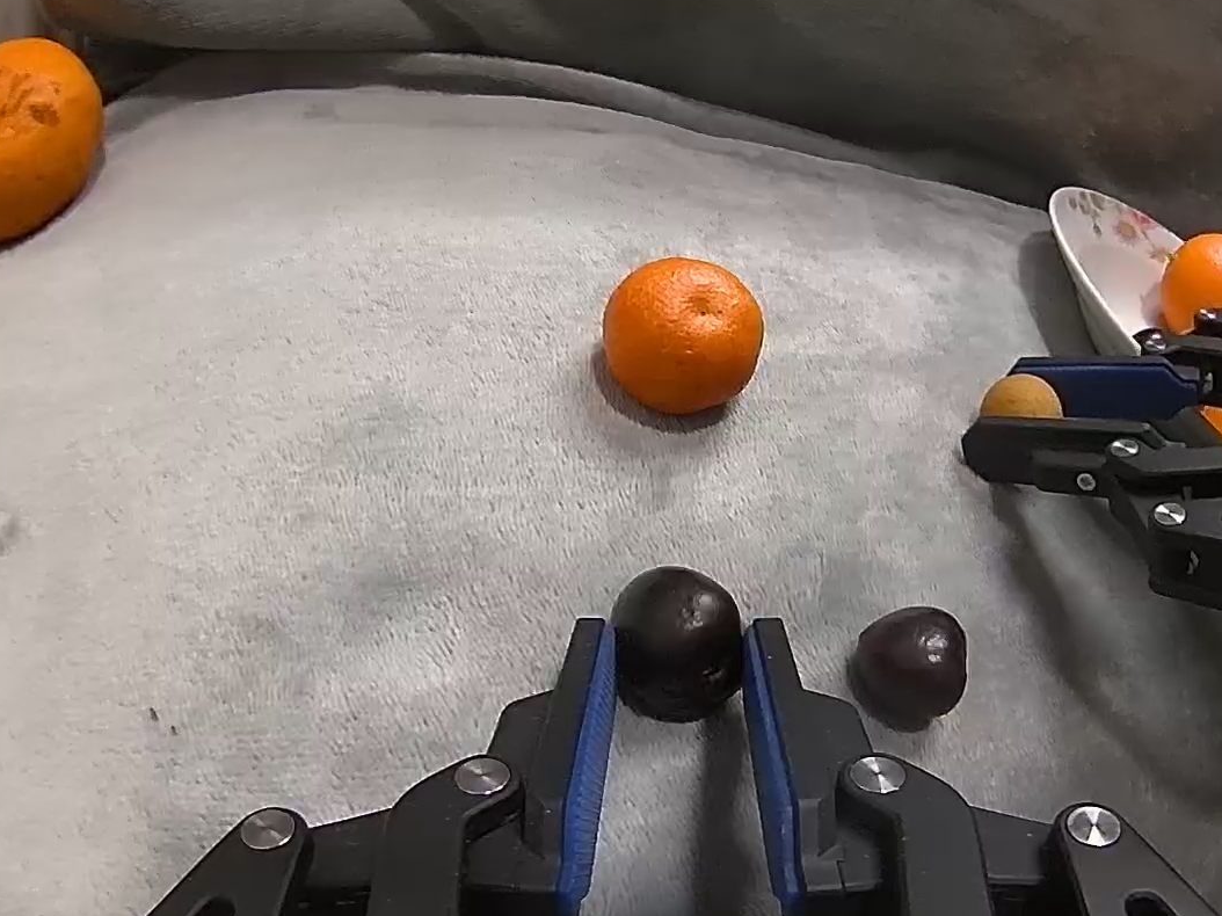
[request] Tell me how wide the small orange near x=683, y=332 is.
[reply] roughly 3.6 cm
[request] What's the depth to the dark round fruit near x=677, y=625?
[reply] roughly 11.7 cm
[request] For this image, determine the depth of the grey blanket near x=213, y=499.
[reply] roughly 12.2 cm
